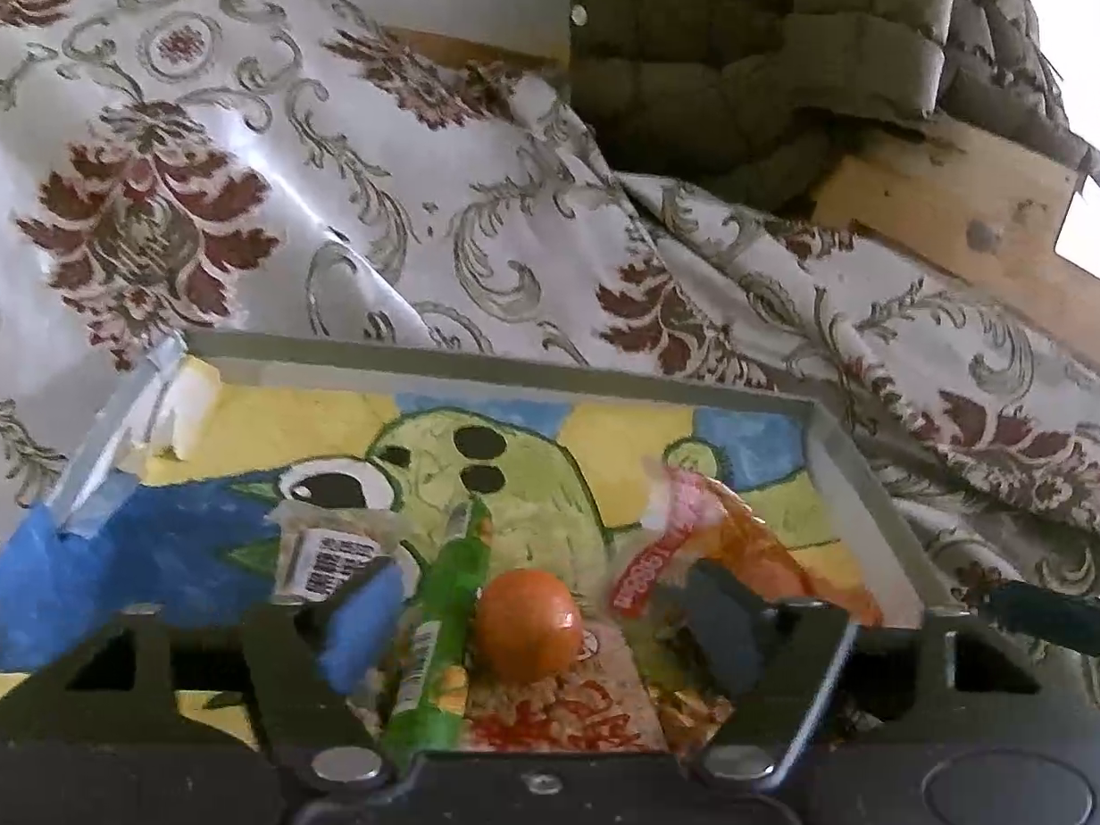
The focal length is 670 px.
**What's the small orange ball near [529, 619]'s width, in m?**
0.032 m

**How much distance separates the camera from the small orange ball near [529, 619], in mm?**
185 mm

